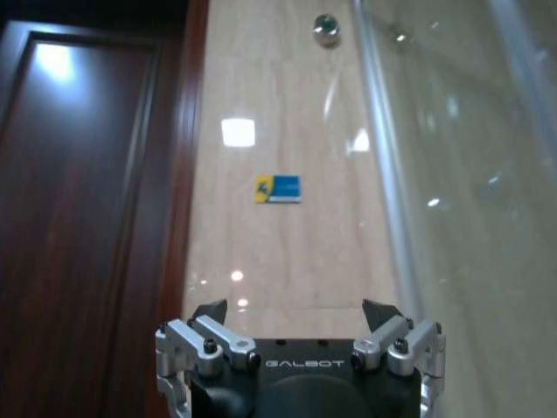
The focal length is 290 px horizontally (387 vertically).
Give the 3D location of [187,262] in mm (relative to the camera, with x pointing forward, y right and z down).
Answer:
(640, -205, 90)

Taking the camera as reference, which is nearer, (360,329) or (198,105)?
(360,329)

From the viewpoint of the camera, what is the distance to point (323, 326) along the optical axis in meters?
0.61

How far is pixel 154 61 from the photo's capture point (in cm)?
101.8

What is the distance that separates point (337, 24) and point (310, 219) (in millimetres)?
547

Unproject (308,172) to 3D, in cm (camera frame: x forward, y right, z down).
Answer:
(74.9, 7.9, -7.3)

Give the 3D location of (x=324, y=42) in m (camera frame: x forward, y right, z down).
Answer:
(0.930, 0.153, -0.412)

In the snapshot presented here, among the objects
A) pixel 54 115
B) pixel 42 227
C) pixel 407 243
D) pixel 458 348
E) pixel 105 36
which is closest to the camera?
pixel 458 348

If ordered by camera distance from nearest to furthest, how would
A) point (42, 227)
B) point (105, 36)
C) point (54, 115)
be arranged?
point (42, 227), point (54, 115), point (105, 36)

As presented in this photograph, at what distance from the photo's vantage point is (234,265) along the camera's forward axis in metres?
0.65

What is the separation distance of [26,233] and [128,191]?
0.26m

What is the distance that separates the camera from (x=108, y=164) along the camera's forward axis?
0.85 m

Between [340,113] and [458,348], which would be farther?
[340,113]

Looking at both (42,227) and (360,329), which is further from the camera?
(42,227)

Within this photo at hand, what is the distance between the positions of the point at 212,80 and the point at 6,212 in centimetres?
62.3

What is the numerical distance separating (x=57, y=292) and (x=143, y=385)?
0.954ft

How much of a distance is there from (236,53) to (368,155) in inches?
18.69

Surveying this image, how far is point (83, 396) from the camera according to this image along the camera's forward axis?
0.63m

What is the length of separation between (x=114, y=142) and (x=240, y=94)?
41.0 centimetres

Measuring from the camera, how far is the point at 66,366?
0.65 metres

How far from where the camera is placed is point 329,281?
0.65 meters

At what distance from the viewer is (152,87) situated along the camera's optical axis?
38.51 inches

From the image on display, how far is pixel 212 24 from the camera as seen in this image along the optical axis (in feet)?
3.09
